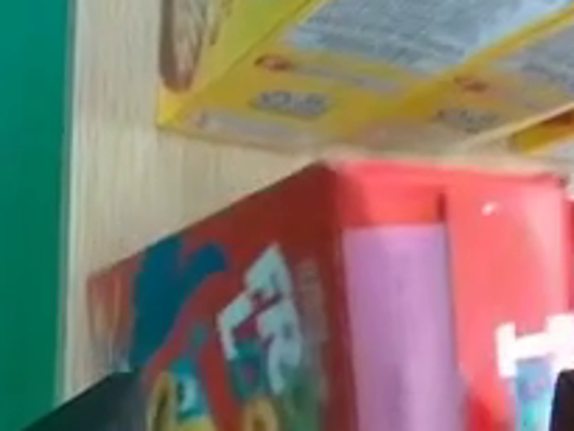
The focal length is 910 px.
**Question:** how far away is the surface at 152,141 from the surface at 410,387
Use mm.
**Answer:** 139 millimeters

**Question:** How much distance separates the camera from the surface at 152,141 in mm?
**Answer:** 236 millimeters

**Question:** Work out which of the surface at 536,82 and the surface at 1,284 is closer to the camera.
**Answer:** the surface at 536,82

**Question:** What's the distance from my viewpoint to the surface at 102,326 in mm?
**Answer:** 210 millimeters

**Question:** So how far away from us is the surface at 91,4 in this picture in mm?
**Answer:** 236 millimeters

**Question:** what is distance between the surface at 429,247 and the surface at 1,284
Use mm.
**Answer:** 271 millimeters

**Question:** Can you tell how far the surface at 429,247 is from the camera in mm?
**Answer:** 116 millimeters

